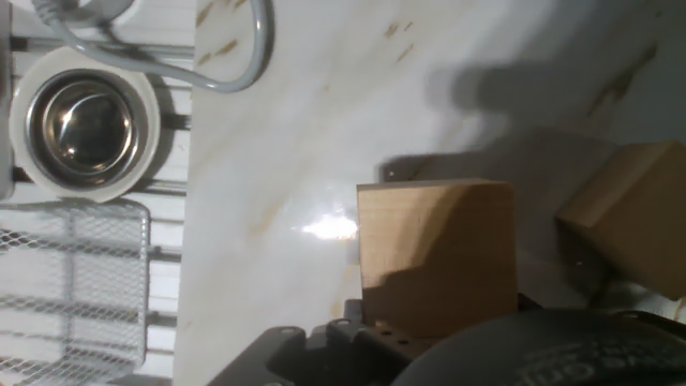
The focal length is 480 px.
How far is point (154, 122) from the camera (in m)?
0.312
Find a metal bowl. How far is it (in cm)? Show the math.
Location: (87, 117)
Edges: (26, 130), (148, 130)
Apparent span = 148 - 26 = 122 px
Actual span ~ 8.1 cm
Depth = focal length * actual span / apparent span = 480 * 8.1 / 122 = 31.9 cm
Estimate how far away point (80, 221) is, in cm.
33.6
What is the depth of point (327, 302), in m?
0.323
